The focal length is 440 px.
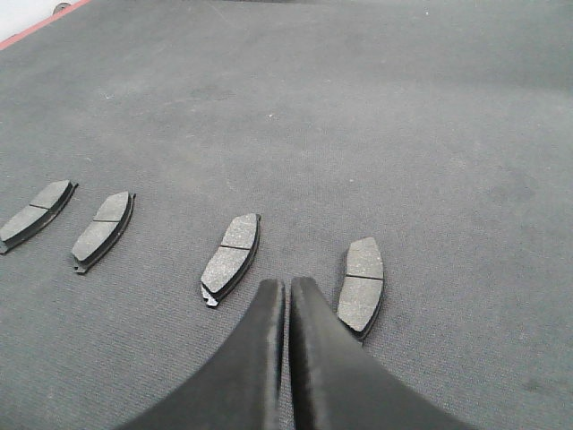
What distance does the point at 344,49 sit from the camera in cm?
76.6

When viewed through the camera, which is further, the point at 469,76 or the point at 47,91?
the point at 47,91

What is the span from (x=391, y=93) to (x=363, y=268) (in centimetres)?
33.6

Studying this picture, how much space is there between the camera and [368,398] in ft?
0.216

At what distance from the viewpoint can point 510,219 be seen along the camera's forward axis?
44.5 centimetres

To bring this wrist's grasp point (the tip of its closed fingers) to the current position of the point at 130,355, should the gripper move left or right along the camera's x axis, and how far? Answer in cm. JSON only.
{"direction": "left", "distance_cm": 13.1}

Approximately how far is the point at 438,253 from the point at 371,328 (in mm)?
107

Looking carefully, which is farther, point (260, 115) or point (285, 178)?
point (260, 115)

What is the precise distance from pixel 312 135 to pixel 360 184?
0.115m

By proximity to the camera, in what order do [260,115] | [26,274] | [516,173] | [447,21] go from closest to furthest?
[26,274], [516,173], [260,115], [447,21]

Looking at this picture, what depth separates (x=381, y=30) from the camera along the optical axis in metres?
0.811

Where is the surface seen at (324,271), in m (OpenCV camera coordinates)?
(0.037, 0.069, 0.420)

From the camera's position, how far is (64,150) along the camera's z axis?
2.021 feet

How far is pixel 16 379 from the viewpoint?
37.3 centimetres

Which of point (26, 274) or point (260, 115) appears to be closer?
point (26, 274)

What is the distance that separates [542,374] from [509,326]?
1.65 inches

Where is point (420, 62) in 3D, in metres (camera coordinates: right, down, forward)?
(0.214, -0.218, 0.705)

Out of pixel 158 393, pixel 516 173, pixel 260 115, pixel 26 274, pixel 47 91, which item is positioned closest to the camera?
pixel 158 393

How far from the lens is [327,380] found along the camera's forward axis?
7.1 centimetres

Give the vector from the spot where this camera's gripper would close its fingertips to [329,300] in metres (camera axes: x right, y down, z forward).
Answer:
(0.039, 0.060, 0.275)

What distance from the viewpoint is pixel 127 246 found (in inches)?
18.52

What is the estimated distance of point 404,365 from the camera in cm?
34.7

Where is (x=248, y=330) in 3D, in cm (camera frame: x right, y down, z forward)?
(-0.7, 2.6, 8.9)

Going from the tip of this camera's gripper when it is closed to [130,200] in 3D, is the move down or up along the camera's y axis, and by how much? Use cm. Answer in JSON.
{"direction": "up", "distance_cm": 2.9}

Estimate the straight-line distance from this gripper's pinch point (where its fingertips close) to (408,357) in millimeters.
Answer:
268

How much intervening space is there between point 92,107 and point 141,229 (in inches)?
12.22

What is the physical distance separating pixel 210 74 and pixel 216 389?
72.5cm
